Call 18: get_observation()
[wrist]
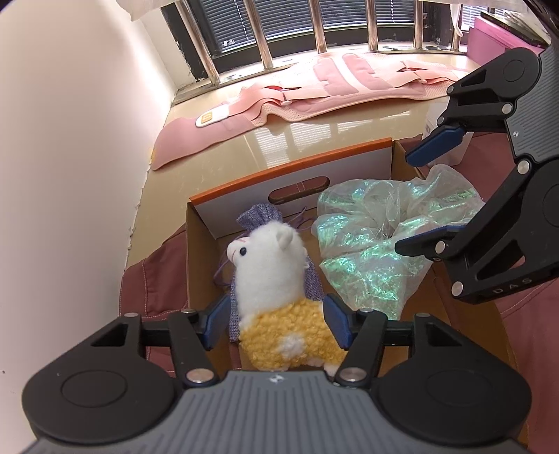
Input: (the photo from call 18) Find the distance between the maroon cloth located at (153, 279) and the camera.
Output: Around 0.290 m
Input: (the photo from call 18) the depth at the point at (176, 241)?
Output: Around 0.309 m
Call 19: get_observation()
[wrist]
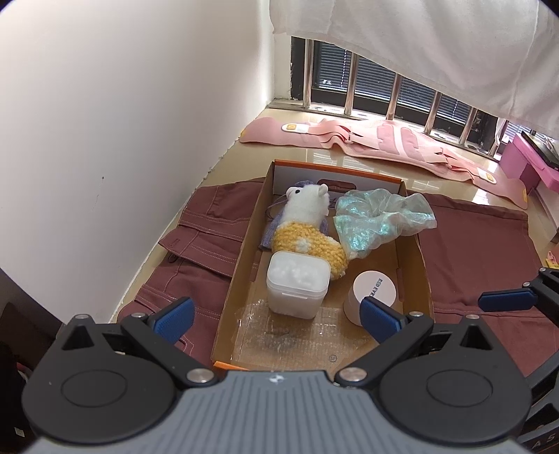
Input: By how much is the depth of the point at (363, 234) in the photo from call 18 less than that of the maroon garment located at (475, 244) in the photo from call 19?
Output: 0.201 m
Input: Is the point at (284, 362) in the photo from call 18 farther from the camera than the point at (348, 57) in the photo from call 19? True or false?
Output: False
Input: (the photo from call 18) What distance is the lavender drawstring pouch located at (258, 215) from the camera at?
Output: Around 0.257 m
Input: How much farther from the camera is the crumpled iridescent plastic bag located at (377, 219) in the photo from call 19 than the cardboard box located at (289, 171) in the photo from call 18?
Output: 0.076 m
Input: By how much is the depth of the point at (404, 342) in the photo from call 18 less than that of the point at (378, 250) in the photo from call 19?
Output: 0.299 m
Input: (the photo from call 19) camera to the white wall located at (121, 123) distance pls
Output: Around 0.264 m
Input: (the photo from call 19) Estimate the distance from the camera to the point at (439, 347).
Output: Around 0.080 m
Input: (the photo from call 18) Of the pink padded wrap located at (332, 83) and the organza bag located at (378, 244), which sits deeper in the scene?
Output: The pink padded wrap
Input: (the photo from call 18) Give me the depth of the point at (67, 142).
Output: Around 0.242 m
